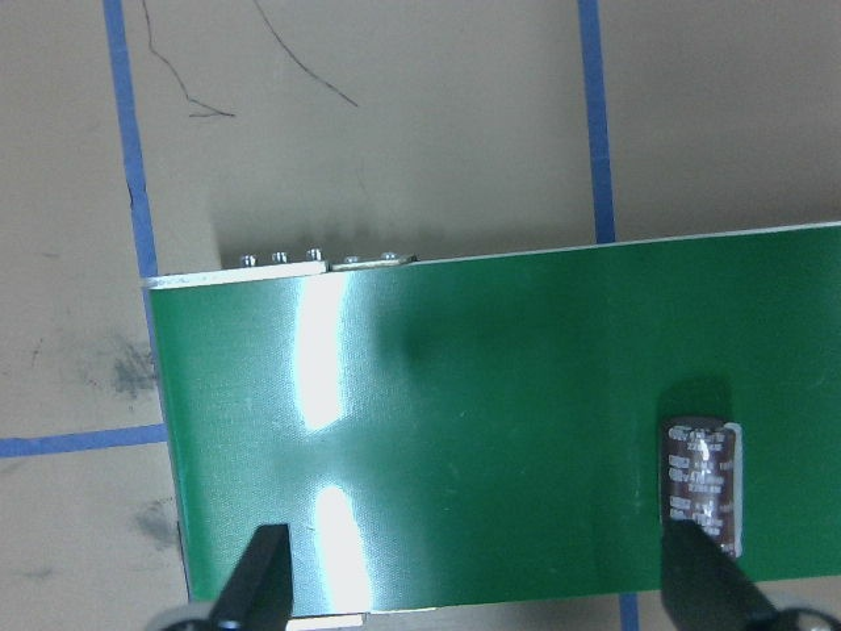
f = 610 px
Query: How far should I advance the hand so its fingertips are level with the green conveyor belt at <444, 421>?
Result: 10 cm.
